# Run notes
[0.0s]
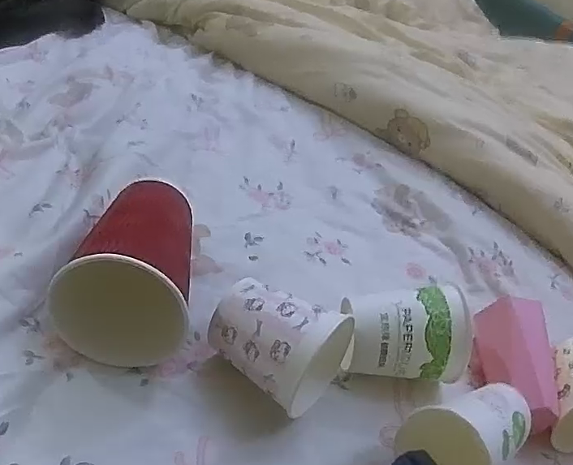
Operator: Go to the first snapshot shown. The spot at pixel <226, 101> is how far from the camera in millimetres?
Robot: 611 millimeters
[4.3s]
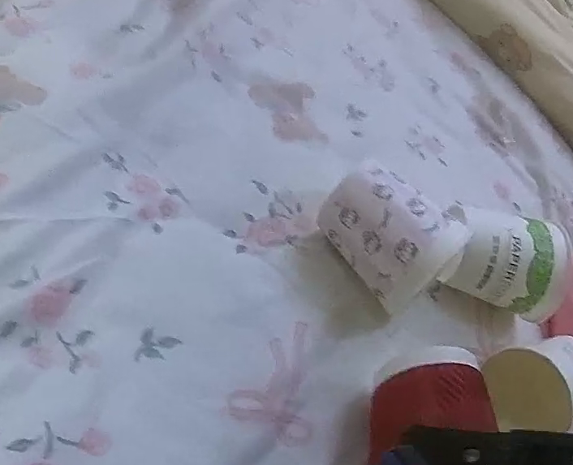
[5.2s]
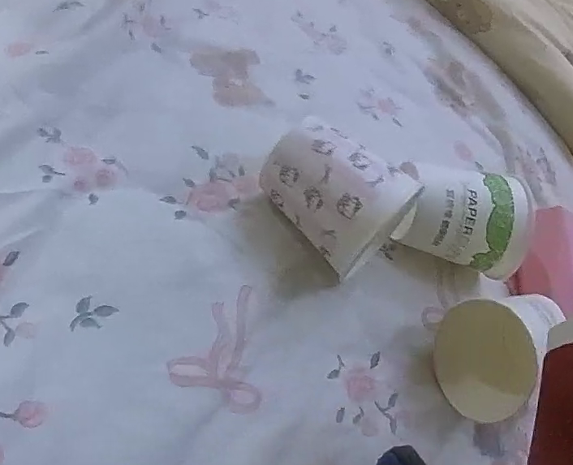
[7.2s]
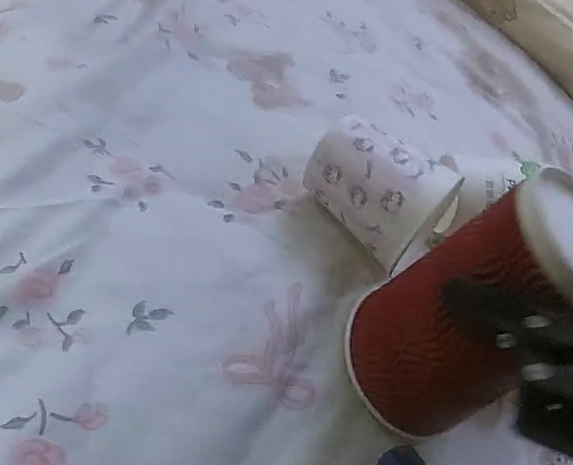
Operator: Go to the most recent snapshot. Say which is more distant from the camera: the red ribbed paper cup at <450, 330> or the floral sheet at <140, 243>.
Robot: the floral sheet
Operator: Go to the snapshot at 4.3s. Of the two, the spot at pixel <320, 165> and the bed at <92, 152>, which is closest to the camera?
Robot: the bed at <92, 152>
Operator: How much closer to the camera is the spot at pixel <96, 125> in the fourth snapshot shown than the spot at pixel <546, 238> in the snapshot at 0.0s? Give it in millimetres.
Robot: 258 millimeters
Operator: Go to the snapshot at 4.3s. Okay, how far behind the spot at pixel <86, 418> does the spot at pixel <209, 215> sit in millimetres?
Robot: 93 millimeters
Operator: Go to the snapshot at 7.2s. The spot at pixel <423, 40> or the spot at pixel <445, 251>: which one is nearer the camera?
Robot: the spot at pixel <445, 251>
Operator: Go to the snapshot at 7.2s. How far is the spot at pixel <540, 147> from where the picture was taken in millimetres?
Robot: 432 millimeters
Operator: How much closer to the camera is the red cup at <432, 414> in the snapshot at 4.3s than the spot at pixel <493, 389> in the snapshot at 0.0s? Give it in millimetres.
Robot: 93 millimeters
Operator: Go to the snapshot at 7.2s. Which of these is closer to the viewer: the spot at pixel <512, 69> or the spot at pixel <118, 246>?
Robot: the spot at pixel <118, 246>
